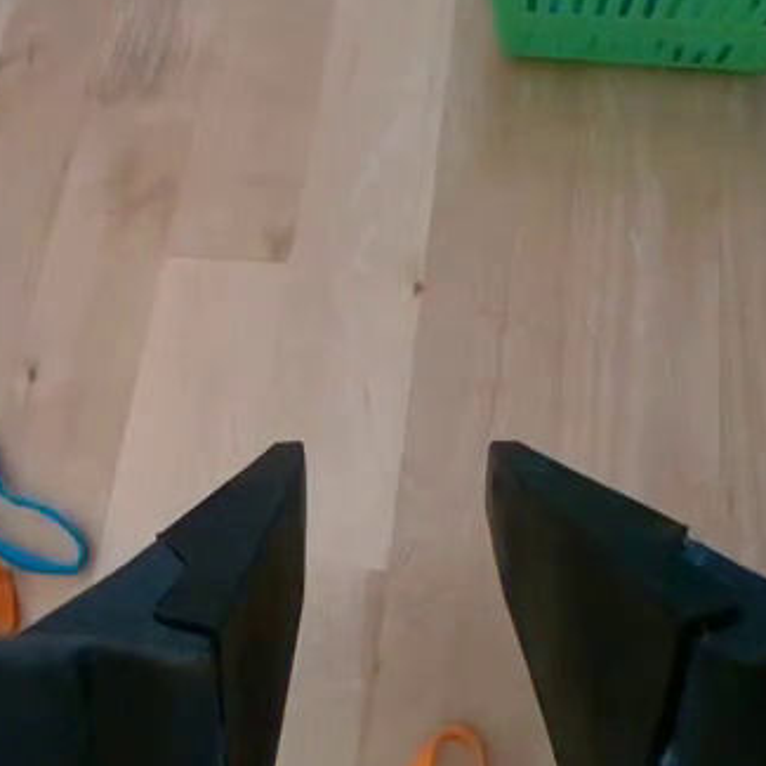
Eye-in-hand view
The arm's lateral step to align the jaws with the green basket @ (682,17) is 9.7 cm to the right.
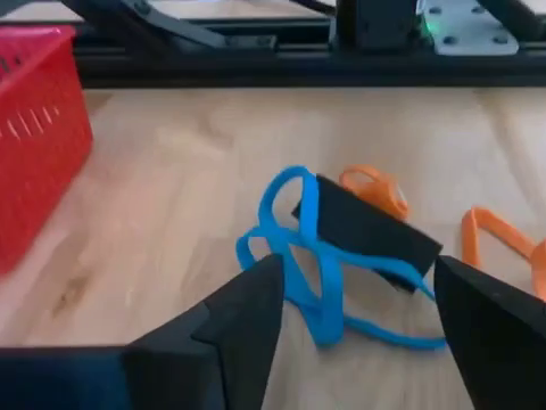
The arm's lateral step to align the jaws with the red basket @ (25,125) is 12.7 cm to the left.
